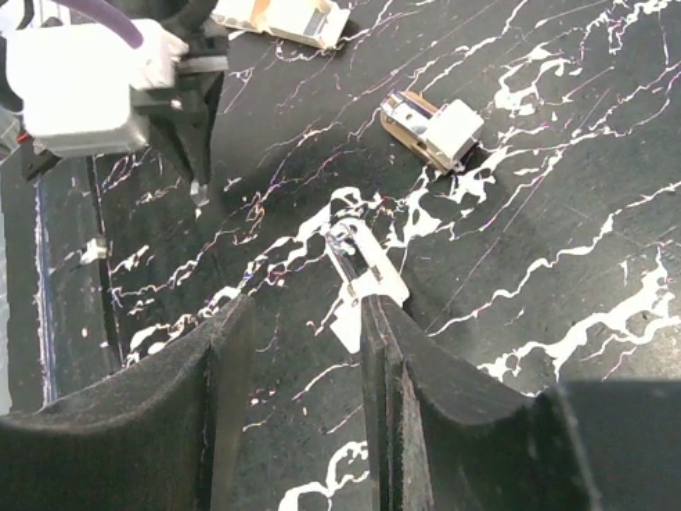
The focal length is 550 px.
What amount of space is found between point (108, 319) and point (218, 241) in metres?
0.117

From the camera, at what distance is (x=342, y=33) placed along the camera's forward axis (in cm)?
37.1

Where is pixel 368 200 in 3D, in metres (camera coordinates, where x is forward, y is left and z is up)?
(0.324, -0.017, 0.033)

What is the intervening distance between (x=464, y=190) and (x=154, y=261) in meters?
0.237

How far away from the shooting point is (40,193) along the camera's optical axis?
51.4cm

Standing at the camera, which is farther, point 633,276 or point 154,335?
point 154,335

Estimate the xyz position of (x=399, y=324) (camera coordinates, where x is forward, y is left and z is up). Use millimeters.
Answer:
(116, -12, -15)

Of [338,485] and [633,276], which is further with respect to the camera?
[338,485]

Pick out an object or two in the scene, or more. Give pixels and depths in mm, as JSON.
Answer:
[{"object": "stapler", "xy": [360, 269], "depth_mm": 298}]

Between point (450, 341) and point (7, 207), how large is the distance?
476mm

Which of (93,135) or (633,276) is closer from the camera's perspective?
(93,135)

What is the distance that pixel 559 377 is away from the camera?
0.811 feet

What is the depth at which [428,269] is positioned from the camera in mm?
293

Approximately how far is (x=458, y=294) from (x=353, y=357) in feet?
0.222

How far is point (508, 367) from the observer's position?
0.851 ft

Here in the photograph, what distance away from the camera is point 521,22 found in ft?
1.000

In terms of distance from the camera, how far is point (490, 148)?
294mm

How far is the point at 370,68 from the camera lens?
1.151 feet
